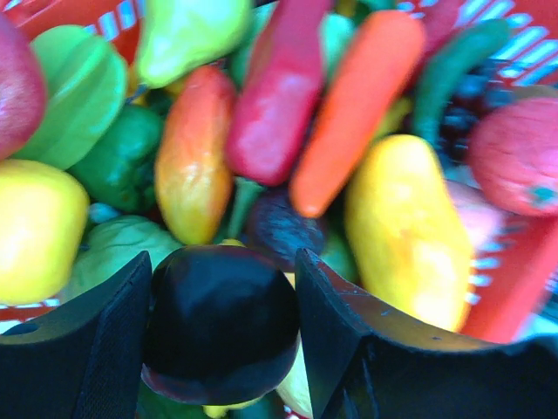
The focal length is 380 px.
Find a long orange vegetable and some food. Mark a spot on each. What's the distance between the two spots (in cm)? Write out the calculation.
Long orange vegetable: at (381, 58), depth ~ 22.7 cm
Food: at (6, 211), depth ~ 16.8 cm
Offset across the image ~ 21.3 cm
Depth offset = 22.7 - 16.8 = 5.9 cm
Straight-line distance = sqrt(offset across the image**2 + depth offset**2) = sqrt(21.3**2 + 5.9**2) = 22.1 cm
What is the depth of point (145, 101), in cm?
28.4
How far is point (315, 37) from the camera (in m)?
0.212
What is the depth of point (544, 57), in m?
0.302
